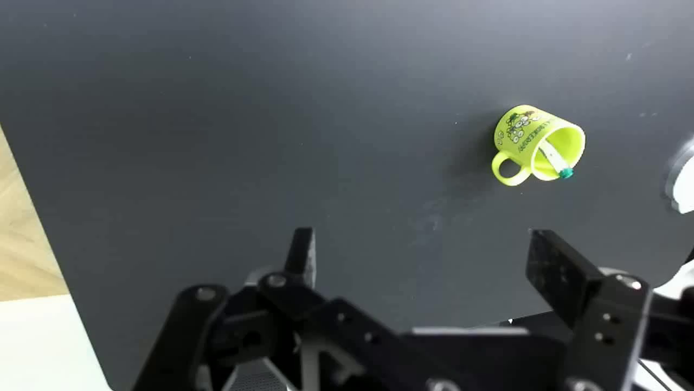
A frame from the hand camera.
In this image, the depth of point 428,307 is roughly 81.0 centimetres.
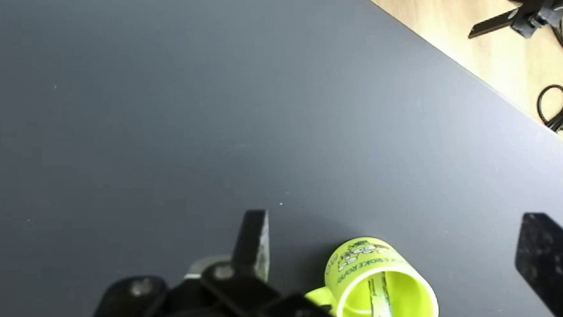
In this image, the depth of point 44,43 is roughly 44.3 centimetres.
